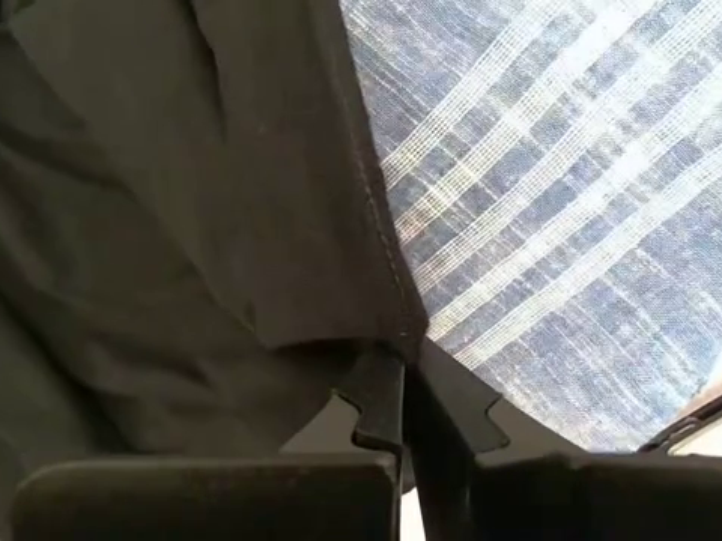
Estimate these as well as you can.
How far from the camera would you say the striped shirt at <591, 196> is?

about 15.4 centimeters

Check: the spot at pixel <465, 349> nearer than 8 centimeters to camera?

no

The spot at pixel <163, 502> closer than 2 centimeters to the lens?

no

The spot at pixel <464, 257> — depth?

about 16.7 centimeters

